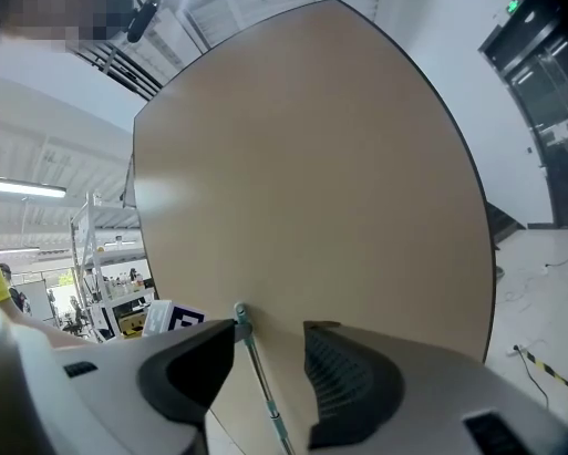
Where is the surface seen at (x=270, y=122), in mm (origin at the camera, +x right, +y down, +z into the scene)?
(-25, -223, 325)

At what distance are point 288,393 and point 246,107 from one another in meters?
0.708

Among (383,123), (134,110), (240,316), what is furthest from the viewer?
(134,110)

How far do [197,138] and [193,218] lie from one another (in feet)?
0.684

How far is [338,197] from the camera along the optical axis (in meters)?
0.294

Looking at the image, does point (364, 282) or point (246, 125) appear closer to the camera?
point (364, 282)

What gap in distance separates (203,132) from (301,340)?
1.784 feet

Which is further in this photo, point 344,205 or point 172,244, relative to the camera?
point 172,244

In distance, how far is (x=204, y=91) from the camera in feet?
1.220

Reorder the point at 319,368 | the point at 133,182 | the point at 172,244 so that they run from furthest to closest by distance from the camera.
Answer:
the point at 133,182, the point at 172,244, the point at 319,368

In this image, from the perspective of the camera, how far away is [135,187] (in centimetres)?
45.6

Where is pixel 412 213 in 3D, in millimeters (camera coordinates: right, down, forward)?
(227, -28, 261)

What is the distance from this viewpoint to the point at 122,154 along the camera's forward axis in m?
1.331

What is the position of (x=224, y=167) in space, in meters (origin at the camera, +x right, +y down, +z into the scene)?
(-0.132, -0.136, 0.353)

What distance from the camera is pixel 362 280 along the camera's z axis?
28.3cm

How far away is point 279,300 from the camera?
321mm

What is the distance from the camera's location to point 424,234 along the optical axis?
10.03 inches

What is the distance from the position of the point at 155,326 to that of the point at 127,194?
581 millimetres

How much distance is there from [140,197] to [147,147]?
0.173 meters

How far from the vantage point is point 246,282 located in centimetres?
34.0

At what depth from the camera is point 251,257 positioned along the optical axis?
1.105 ft

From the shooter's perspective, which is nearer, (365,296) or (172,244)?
(365,296)

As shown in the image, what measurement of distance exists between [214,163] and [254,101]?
0.563ft
